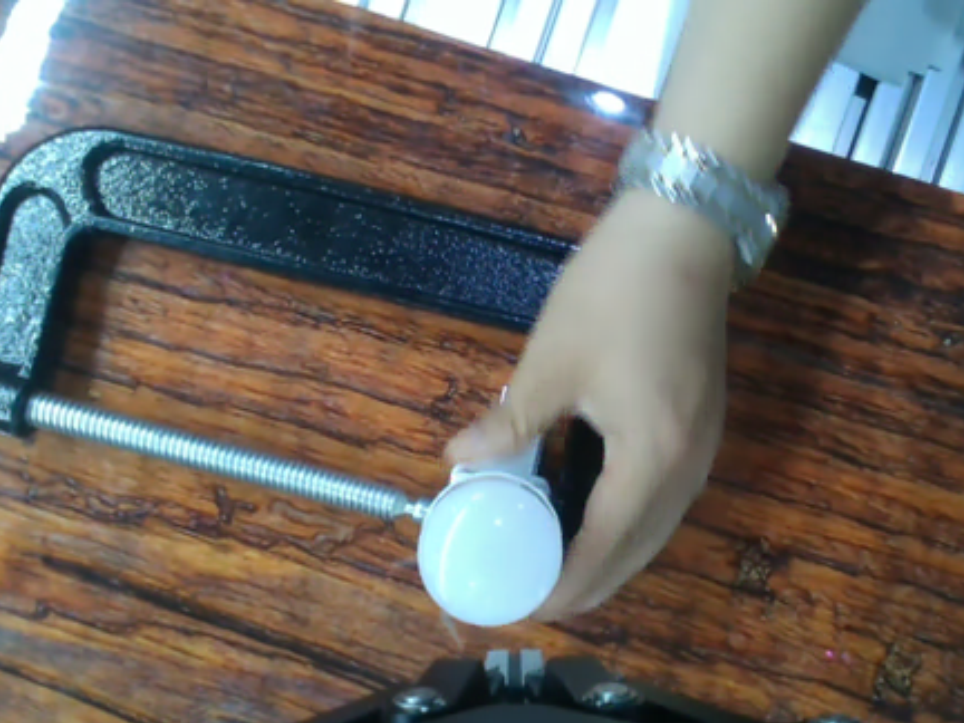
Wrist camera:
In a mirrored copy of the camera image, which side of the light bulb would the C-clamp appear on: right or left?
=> right
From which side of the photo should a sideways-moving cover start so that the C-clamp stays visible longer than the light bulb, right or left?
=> right
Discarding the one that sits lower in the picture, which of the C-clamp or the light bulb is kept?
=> the C-clamp
